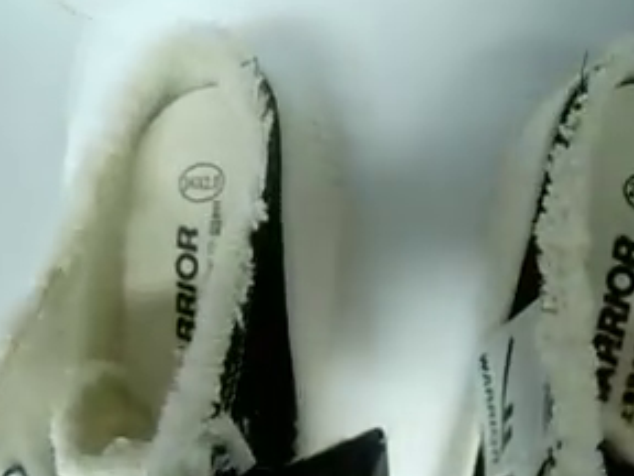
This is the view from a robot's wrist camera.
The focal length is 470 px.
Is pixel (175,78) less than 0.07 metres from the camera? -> No.
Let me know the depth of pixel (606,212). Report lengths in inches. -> 4.1 inches.
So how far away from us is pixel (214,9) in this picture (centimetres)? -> 17.4 centimetres.
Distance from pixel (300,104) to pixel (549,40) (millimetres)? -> 89 millimetres.
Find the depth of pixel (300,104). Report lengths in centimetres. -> 15.9 centimetres.
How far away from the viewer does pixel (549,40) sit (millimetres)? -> 137 millimetres.
